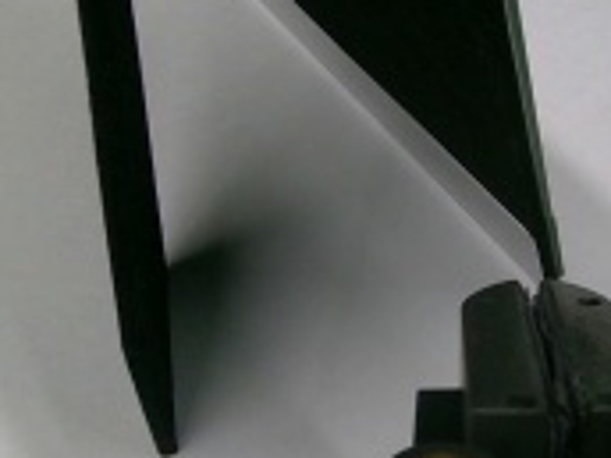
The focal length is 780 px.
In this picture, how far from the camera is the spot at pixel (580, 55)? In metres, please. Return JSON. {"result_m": 0.211}
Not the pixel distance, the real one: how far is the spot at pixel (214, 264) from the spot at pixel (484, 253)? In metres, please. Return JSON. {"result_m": 0.063}
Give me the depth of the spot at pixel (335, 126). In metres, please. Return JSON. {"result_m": 0.208}
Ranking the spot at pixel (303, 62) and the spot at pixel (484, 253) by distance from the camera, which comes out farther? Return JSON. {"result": "spot at pixel (303, 62)"}
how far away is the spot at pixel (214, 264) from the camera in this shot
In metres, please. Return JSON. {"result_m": 0.189}
